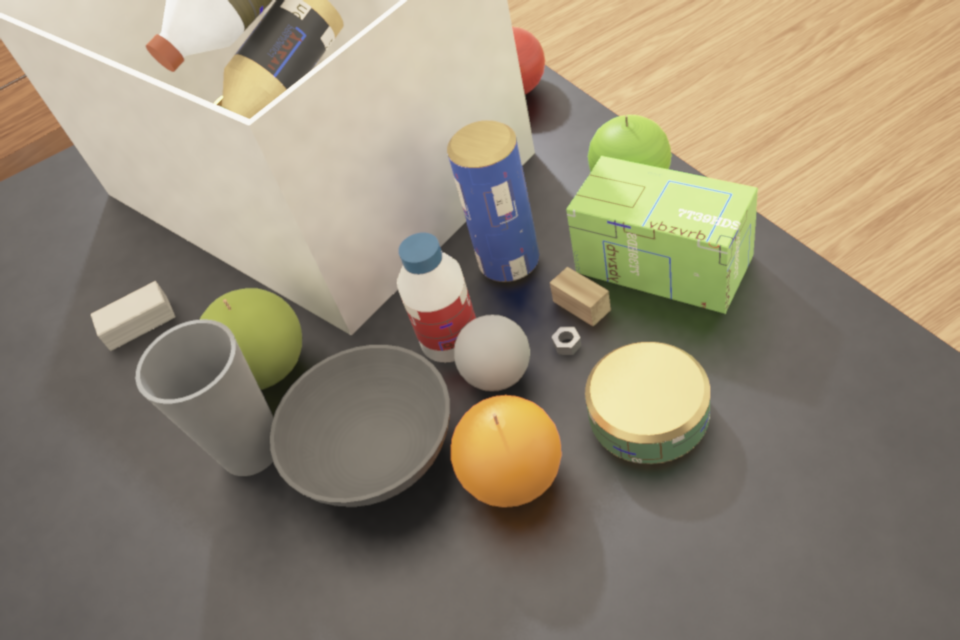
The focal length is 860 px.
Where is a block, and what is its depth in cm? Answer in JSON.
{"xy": [580, 296], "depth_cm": 67.0}
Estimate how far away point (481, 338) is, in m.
0.62
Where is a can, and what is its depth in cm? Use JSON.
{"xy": [648, 402], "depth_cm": 58.2}
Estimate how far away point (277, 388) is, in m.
0.70
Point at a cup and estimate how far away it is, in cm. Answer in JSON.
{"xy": [217, 408], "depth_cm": 57.6}
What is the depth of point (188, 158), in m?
0.68
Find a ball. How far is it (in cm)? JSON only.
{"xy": [492, 352], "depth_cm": 61.5}
